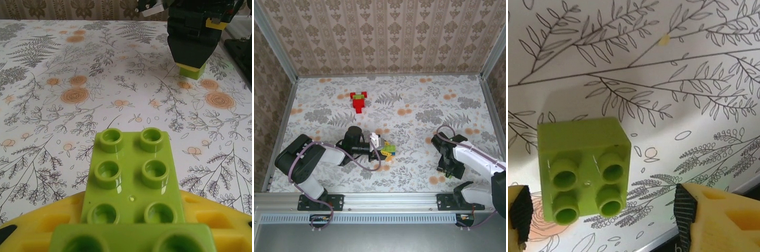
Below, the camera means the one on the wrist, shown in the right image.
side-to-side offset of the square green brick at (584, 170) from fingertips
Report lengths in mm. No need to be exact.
7 mm left

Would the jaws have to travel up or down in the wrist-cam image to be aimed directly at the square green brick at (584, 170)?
up

